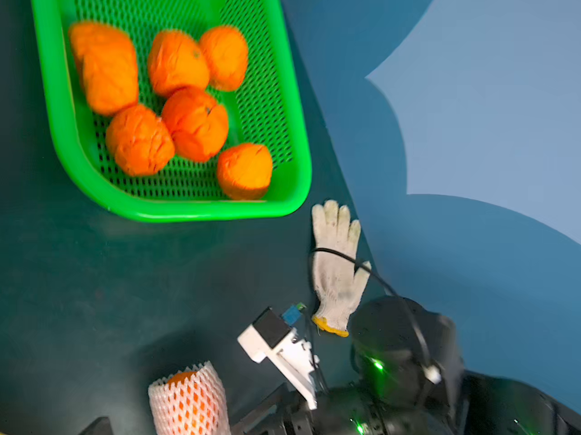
Estimate the straight-line distance from the gripper tips to the orange at [182, 379].
(A) 4.3 centimeters
(B) 20.8 centimeters
(C) 12.2 centimeters
(D) 7.2 centimeters
B
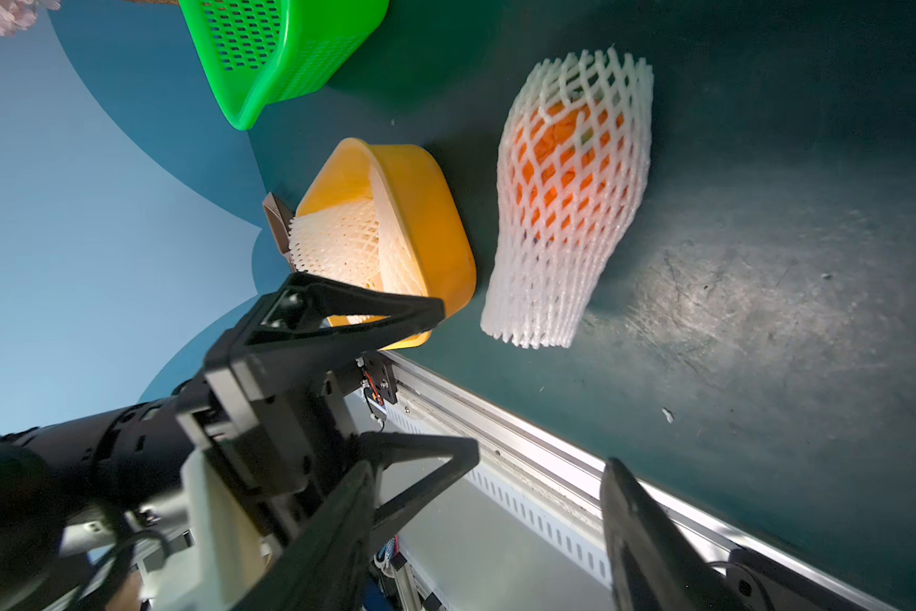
Estimate the straight-line distance from the gripper tips to the orange at [564, 135].
(A) 5.6 centimeters
(B) 13.1 centimeters
(C) 8.5 centimeters
B
